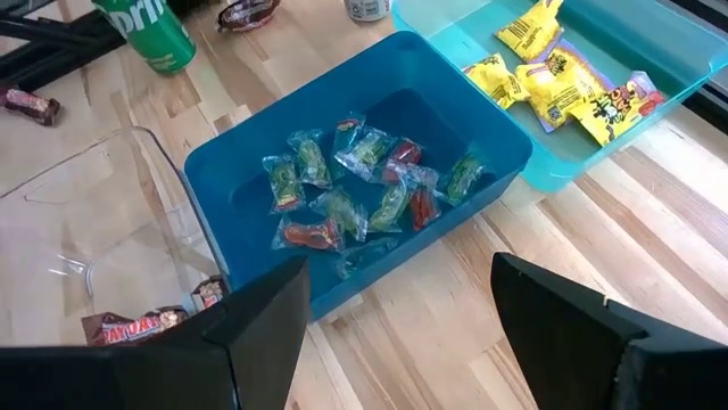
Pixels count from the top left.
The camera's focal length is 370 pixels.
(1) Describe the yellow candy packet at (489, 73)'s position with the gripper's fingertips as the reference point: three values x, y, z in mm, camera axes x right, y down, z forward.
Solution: (114, -156, 276)
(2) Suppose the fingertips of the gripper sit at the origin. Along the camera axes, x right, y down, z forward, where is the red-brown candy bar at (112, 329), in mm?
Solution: (-232, 88, 203)
